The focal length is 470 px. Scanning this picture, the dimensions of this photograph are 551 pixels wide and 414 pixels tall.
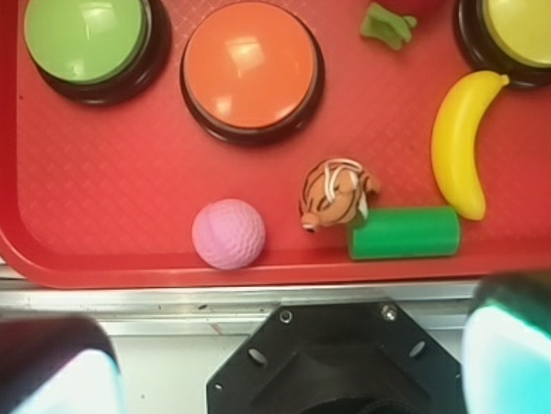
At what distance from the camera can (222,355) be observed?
29.9 centimetres

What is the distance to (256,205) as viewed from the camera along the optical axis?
29.3 centimetres

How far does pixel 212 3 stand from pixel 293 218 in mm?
145

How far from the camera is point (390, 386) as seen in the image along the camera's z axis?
8.96 inches

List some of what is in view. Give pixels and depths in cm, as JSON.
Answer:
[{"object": "yellow button", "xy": [540, 7], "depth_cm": 24.4}, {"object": "green cylinder", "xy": [404, 231], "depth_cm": 26.3}, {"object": "banana", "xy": [461, 139], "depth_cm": 26.4}]

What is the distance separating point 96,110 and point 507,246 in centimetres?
27.1

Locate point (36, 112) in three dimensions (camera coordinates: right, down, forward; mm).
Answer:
(-156, -61, 301)

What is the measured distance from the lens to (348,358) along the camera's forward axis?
0.836 ft

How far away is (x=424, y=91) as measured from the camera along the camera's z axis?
0.284m

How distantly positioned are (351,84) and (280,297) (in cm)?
13.9

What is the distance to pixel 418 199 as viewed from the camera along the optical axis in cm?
28.6

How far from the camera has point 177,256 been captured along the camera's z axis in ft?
0.974

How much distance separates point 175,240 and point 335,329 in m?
0.113

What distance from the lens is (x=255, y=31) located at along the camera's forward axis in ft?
0.841

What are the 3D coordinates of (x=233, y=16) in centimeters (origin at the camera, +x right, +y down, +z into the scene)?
(-2.4, -10.7, 25.7)
